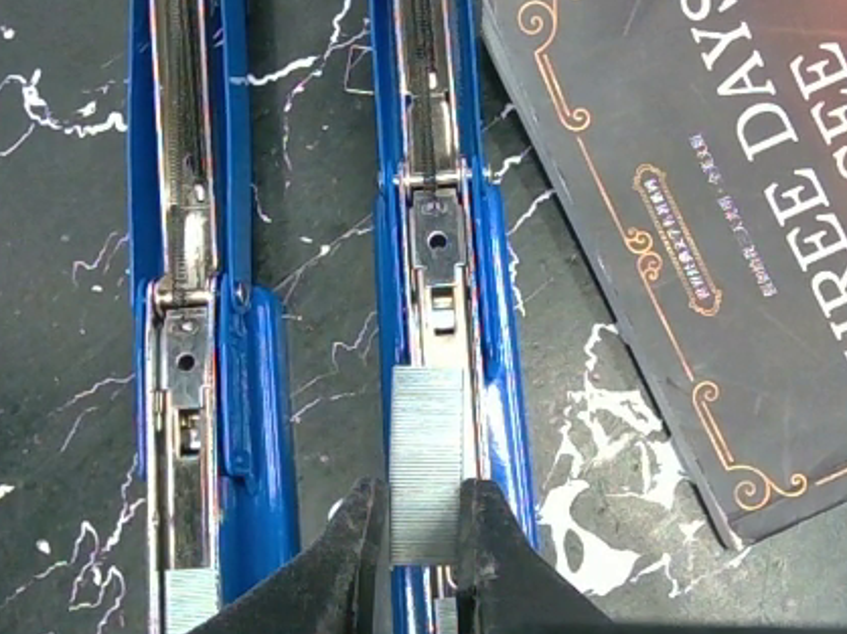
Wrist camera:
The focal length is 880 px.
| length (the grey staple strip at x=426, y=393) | 3 cm. |
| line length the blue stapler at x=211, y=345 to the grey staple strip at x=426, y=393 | 6 cm. |
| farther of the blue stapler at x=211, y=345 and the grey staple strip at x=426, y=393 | The blue stapler. |
